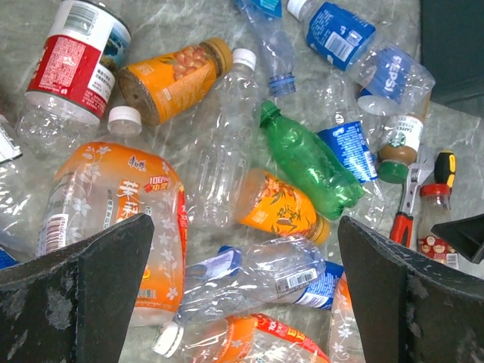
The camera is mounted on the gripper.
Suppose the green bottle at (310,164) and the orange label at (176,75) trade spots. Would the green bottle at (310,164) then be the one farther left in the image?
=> yes
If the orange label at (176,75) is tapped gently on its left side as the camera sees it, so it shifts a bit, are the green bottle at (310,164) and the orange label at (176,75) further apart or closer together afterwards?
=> closer together
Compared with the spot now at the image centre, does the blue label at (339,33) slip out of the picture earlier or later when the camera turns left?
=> earlier
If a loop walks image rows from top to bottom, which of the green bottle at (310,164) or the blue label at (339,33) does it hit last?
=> the green bottle
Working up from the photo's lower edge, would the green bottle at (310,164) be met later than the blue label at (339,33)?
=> no
